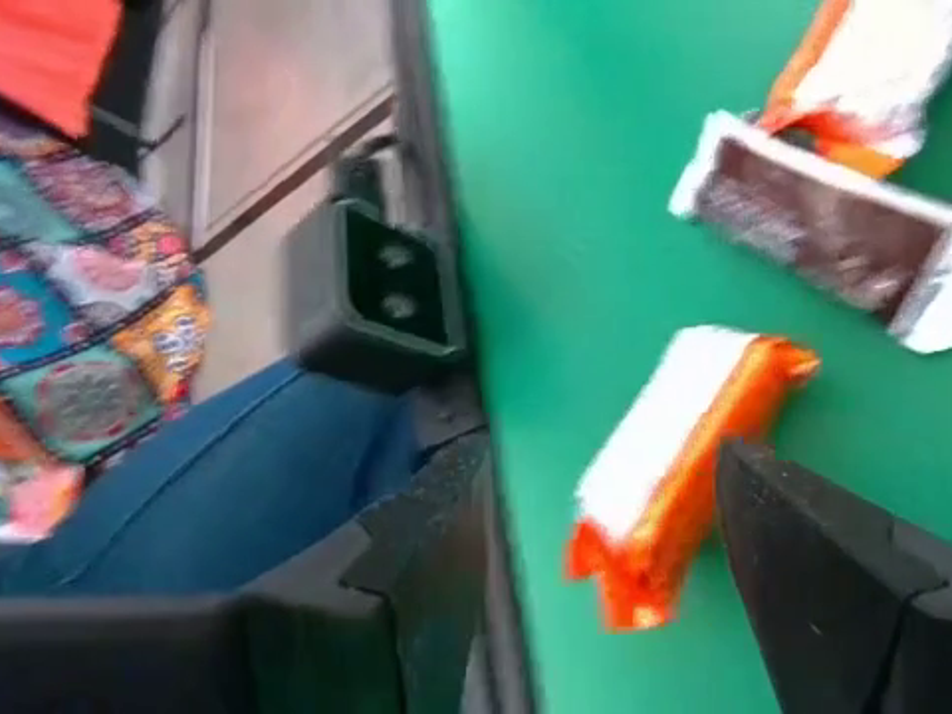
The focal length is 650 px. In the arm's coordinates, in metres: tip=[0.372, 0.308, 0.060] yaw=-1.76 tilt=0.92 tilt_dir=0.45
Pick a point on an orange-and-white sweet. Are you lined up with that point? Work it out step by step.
Orange-and-white sweet: at (683, 467)
Where the gripper would land if it went straight down: (679, 485)
Offset right in the image ≈ 0.000 m
Offset up in the image ≈ 0.004 m
Image right, in the arm's axes = (cos(yaw), sin(yaw)) = (cos(-1.76), sin(-1.76)) = (-0.188, -0.982)
Image up, in the arm's axes = (-sin(yaw), cos(yaw)) = (0.982, -0.188)
Move = offset right × image right + offset up × image up = 0.000 × (-0.188, -0.982) + 0.004 × (0.982, -0.188) = (0.004, -0.001) m
Goal = tip + move = (0.372, 0.308) + (0.004, -0.001) = (0.376, 0.307) m
Distance to move = √(0.004² + (-0.001)²) = 0.004 m
Lined up (within 0.02 m)? 0.004 < 0.02, so yes
